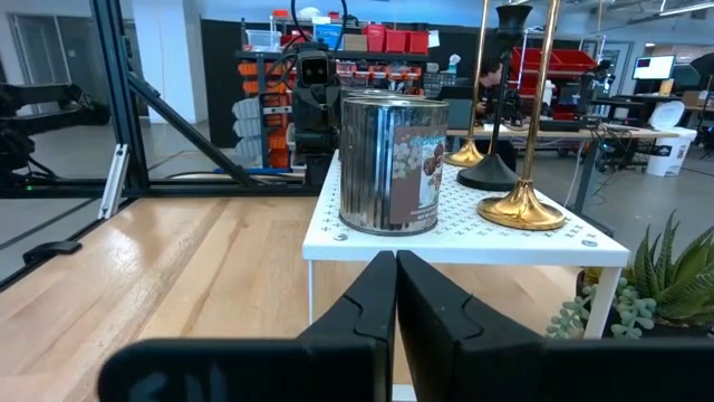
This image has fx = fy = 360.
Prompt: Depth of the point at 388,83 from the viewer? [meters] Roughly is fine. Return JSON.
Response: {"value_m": 2.35}

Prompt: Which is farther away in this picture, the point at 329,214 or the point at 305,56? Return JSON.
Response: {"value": "point at 305,56"}

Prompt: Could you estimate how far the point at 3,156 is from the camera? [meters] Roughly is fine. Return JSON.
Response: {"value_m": 0.68}

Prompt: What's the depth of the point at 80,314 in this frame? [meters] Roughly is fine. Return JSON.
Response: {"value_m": 0.38}

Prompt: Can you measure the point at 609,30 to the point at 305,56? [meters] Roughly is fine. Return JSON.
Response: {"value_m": 5.51}

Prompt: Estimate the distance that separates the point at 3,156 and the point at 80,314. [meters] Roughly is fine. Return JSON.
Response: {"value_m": 0.53}

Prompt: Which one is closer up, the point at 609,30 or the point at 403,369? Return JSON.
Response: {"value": "point at 403,369"}

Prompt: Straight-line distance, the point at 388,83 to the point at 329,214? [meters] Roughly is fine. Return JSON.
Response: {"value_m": 2.22}

